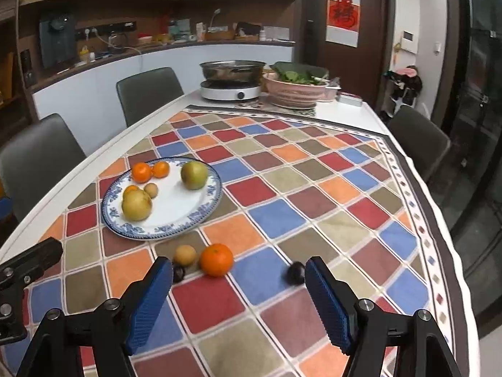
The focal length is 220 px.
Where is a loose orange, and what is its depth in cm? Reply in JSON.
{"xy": [216, 259], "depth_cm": 24.6}
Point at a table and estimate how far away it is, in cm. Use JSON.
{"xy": [326, 202], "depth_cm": 36.3}
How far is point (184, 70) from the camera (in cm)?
160.5
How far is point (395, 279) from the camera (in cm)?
24.2
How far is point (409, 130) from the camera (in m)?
0.589
